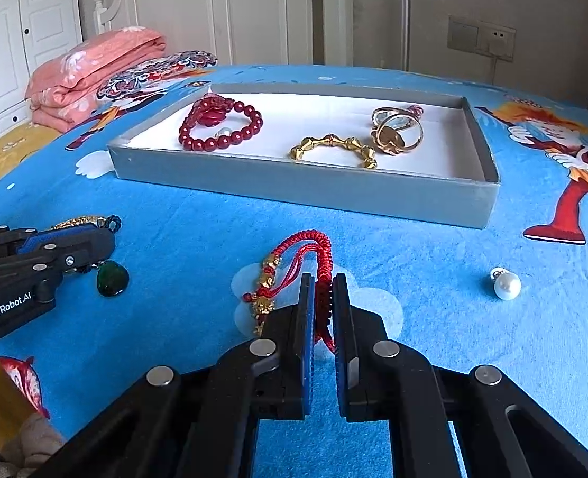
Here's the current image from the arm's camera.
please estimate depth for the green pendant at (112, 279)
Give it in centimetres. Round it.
The green pendant at (112, 279) sits about 16 cm away.
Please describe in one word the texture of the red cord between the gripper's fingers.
Braided
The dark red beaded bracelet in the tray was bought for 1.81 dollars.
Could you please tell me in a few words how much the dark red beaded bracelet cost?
1.81 dollars
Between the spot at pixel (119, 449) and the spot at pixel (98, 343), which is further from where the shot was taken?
The spot at pixel (98, 343).
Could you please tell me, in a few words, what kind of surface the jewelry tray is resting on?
A blue cartoon-print cloth
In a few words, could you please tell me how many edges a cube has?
Twelve edges
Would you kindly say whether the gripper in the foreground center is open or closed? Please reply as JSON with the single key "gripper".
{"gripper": "closed"}
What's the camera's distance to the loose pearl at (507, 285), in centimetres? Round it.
Roughly 13 cm.
